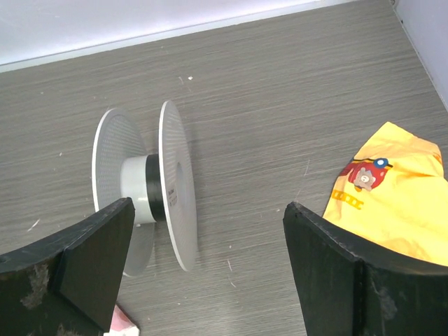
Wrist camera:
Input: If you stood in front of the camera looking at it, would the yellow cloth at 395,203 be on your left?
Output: Yes.
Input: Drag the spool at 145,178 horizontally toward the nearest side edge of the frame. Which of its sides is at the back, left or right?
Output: Right.
